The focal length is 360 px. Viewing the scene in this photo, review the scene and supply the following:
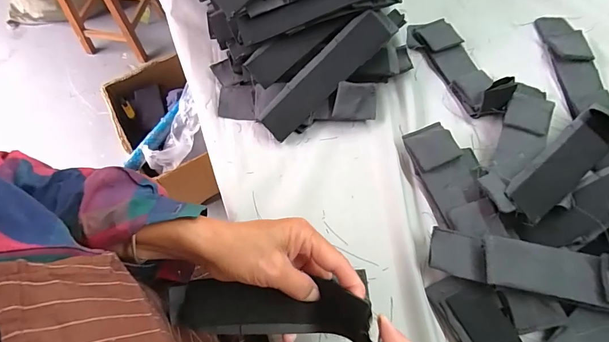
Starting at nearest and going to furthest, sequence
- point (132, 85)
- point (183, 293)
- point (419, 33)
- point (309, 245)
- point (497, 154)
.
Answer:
point (309, 245) < point (183, 293) < point (497, 154) < point (419, 33) < point (132, 85)

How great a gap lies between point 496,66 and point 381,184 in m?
0.238

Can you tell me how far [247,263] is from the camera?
0.264 m

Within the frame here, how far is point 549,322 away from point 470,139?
210 mm

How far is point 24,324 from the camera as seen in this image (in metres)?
0.147

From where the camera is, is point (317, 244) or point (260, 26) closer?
point (317, 244)

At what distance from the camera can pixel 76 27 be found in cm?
146.0

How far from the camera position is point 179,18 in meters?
0.557

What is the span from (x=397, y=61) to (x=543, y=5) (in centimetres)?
25.8

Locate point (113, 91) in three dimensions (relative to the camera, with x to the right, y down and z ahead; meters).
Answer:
(-0.622, -0.259, 1.141)

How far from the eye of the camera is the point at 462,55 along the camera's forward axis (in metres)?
0.502

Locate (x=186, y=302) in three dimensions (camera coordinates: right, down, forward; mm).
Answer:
(-107, 119, 319)

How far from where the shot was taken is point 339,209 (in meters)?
0.421

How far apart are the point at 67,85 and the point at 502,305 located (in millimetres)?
1673

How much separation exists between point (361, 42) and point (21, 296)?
0.412m

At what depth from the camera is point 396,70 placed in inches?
18.48

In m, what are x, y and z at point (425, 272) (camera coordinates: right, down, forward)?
(0.126, 0.107, 0.387)

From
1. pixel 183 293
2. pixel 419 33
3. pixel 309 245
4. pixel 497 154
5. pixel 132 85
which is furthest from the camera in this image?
pixel 132 85

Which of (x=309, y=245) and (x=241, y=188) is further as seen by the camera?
(x=241, y=188)

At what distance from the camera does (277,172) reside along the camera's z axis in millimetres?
433

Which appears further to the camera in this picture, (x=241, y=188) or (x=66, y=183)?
(x=241, y=188)

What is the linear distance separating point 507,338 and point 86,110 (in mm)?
1572

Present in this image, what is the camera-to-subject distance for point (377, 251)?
1.306 feet
